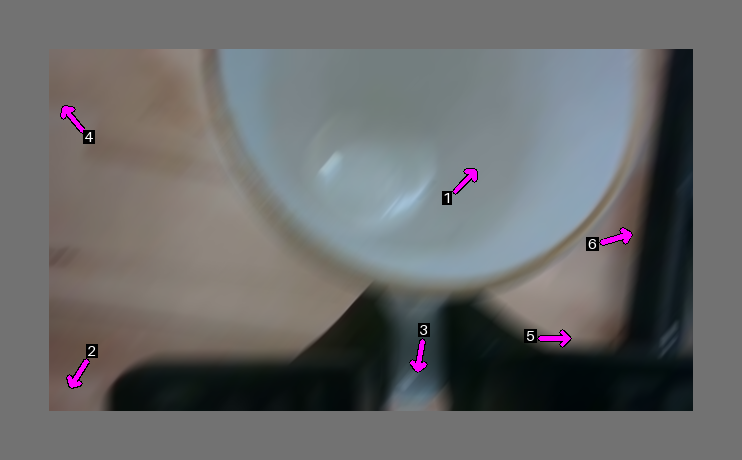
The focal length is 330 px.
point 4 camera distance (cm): 15.8
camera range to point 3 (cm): 8.1
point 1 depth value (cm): 10.5
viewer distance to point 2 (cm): 15.8
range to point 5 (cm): 20.2
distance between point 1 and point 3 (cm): 6.3
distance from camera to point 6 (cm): 20.9
